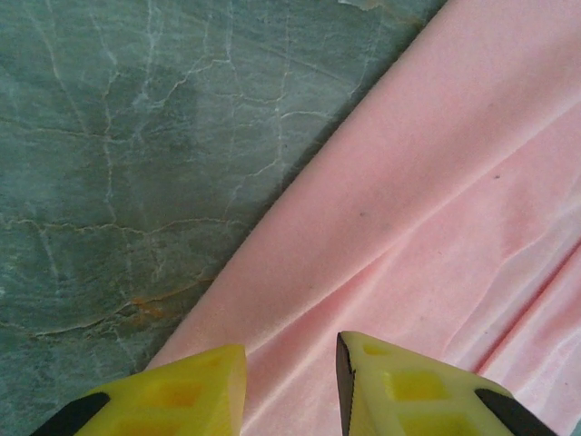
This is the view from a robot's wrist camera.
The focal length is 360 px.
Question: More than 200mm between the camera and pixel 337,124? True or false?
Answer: False

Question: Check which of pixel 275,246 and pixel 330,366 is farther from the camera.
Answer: Pixel 330,366

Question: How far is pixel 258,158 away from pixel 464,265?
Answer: 95mm

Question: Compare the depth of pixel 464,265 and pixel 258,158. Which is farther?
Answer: Pixel 464,265

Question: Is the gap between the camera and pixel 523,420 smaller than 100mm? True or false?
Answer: True

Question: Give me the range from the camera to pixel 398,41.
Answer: 110mm

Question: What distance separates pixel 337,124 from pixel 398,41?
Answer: 32mm

